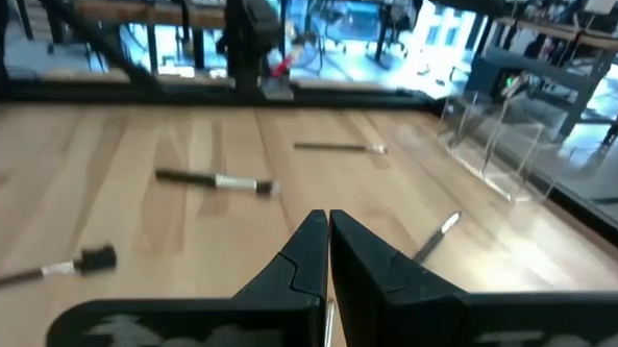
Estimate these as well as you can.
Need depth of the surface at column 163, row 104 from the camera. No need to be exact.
0.54 metres

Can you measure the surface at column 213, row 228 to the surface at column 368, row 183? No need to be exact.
0.20 metres

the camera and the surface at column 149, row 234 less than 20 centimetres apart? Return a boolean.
False

